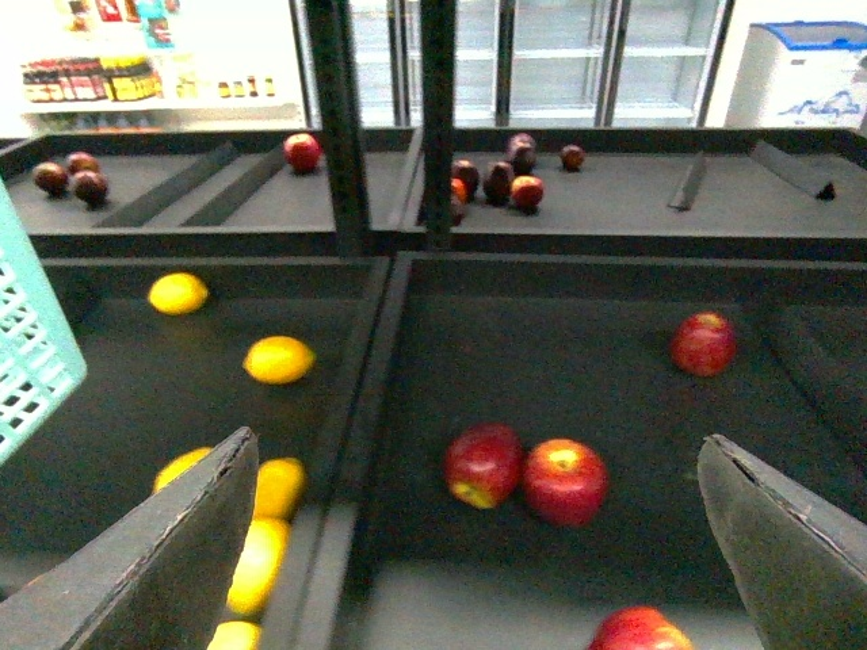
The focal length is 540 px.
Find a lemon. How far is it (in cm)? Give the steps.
Pixel: (278, 359)
Endpoints: (244, 360), (314, 360)
Apparent size = 314 - 244 = 70 px
Physical size ~ 9.5 cm
Depth = focal length * physical size / apparent size = 540 * 9.5 / 70 = 73.3 cm
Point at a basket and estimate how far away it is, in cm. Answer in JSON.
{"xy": [44, 366], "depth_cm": 43.4}
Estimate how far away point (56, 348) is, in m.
0.438
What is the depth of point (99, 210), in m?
1.192
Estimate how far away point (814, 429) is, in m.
0.664
